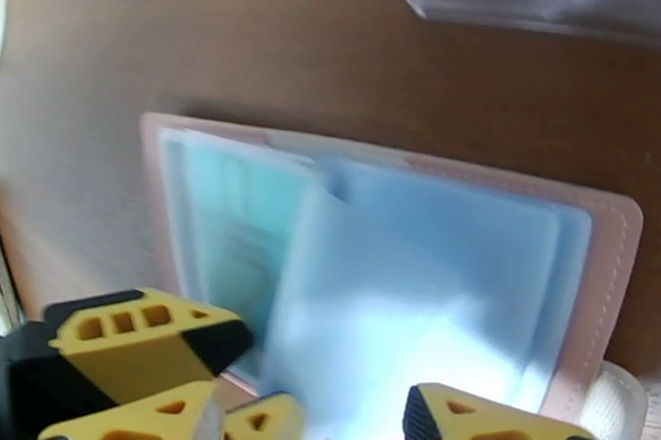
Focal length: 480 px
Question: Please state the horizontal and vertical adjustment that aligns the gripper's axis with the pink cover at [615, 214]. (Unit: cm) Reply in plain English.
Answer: To center the pink cover at [615, 214] on the tool axis, the gripper moves 6.1 cm right and 3.0 cm up.

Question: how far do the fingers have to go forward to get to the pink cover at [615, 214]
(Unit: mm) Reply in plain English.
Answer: In the pointing direction, the distance still to close between the jaws and the pink cover at [615, 214] is 17 mm.

